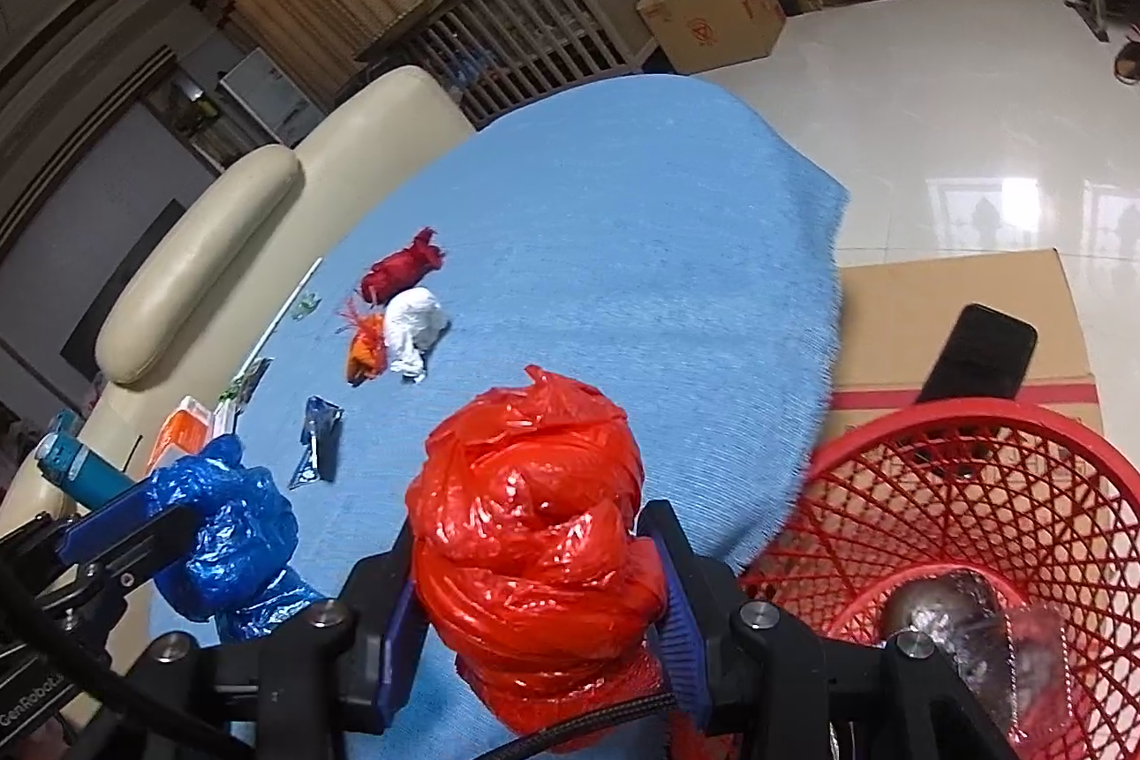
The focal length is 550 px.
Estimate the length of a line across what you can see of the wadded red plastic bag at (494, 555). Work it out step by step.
True size ≈ 4.0 cm
Endpoints: (413, 571), (632, 529)
Size in the image = √((632 − 413)² + (571 − 529)²) = 223 px
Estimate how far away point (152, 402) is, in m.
0.77
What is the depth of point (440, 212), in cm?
65.1
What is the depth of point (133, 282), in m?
0.75
